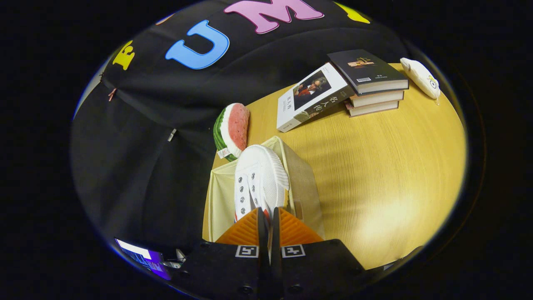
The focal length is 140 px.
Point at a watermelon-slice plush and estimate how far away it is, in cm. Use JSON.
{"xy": [230, 129], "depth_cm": 47.1}
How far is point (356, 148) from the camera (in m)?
0.29
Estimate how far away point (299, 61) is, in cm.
48.1
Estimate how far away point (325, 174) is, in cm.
31.2
